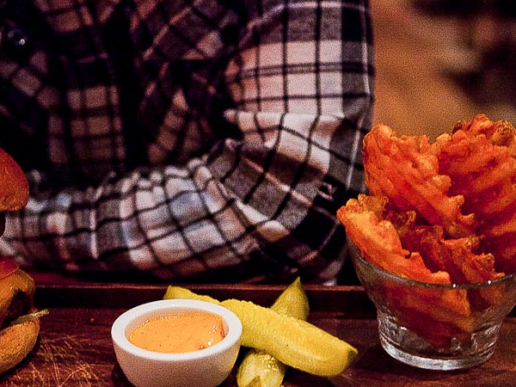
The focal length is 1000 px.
> Could you estimate how far the glass bowl is from the camera (inches)?
Roughly 20.8 inches
